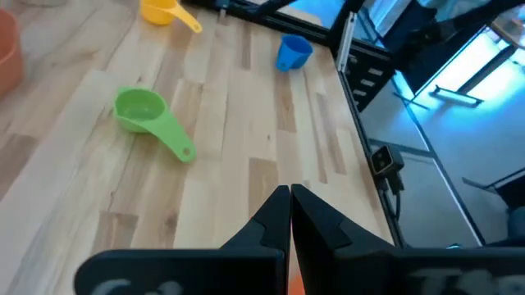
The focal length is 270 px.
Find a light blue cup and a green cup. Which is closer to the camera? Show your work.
Light blue cup: at (296, 49), depth ≈ 64.3 cm
Green cup: at (143, 114), depth ≈ 39.1 cm
Depths: 39.1 < 64.3
Closer: green cup
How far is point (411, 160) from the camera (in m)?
2.132
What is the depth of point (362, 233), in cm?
6.6
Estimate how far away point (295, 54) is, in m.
0.597
